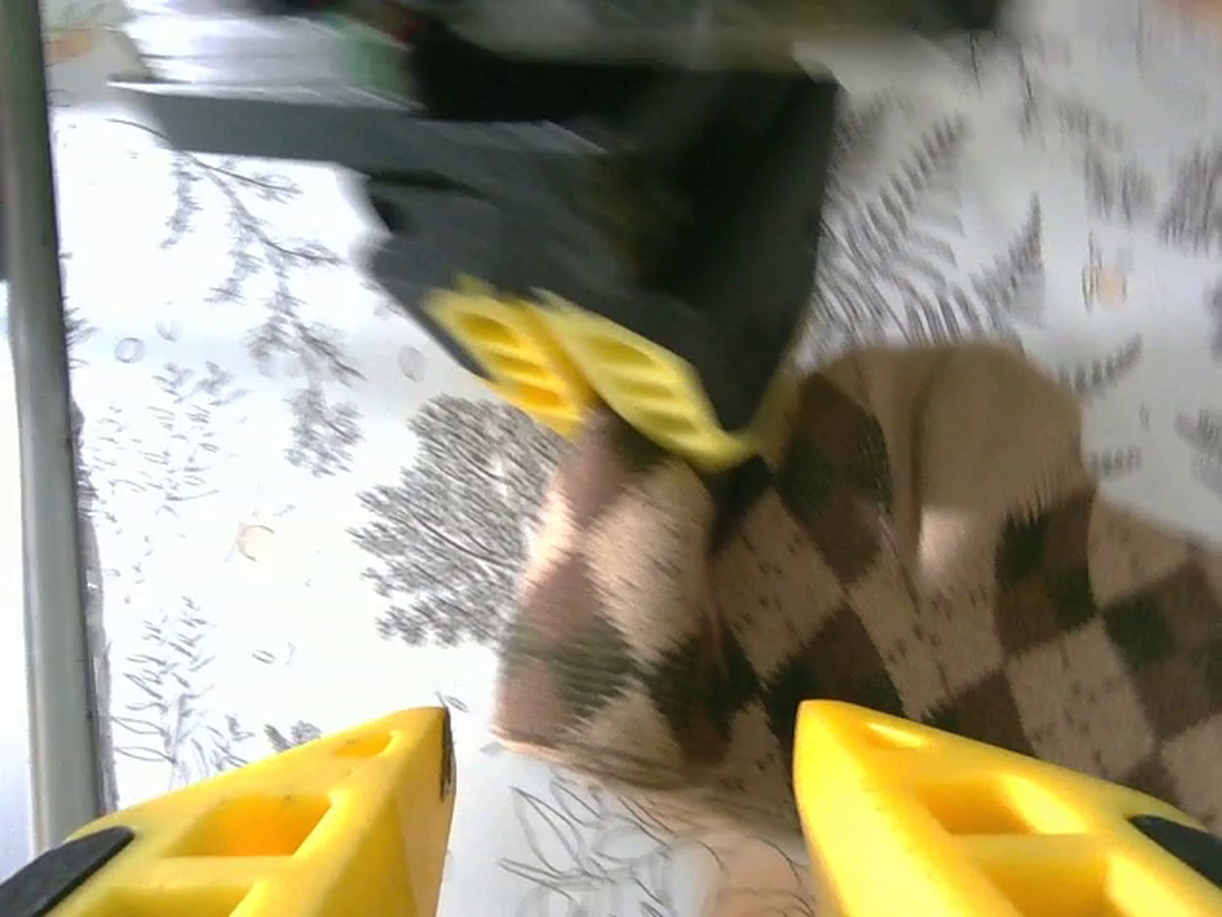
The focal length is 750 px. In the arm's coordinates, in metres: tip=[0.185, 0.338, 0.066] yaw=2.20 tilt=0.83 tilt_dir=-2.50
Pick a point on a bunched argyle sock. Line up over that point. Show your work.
Bunched argyle sock: at (915, 591)
Where the gripper would land: (627, 746)
Error right in the picture ≈ 0.055 m
Error up in the picture ≈ 0.027 m
Picture right, in the arm's axes = (cos(yaw), sin(yaw)) = (cos(2.20), sin(2.20)) = (-0.589, 0.808)
Picture up, in the arm's axes = (-sin(yaw), cos(yaw)) = (-0.808, -0.589)
Move = error right * picture right + error up * picture up = 0.055 * (-0.589, 0.808) + 0.027 * (-0.808, -0.589) = (-0.054, 0.029) m
Goal = tip + move = (0.185, 0.338) + (-0.054, 0.029) = (0.131, 0.367) m
Distance to move = sqrt((-0.054)^2 + 0.029^2) = 0.061 m
Lined up already (within 0.02 m)? 0.061 >= 0.02, so no
